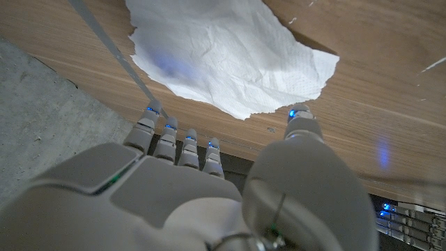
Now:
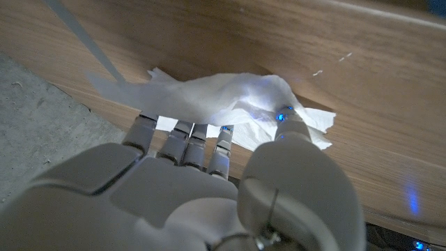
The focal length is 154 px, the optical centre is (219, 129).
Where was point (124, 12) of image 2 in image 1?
out of view
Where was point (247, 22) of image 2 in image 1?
out of view
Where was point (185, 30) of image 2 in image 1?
out of view
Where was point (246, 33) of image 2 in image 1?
out of view
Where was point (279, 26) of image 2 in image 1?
out of view
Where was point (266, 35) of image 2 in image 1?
out of view
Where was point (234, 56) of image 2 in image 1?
out of view
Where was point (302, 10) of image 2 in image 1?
out of view
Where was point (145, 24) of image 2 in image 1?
out of view
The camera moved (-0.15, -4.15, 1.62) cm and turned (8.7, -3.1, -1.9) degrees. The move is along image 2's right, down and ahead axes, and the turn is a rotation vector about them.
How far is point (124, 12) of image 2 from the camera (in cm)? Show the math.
Same point in image 1: out of view, so can't triangulate
Depth by eye ≈ 9.1 cm
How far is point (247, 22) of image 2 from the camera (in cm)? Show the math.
Same point in image 1: out of view, so can't triangulate
Depth by eye ≈ 7.4 cm
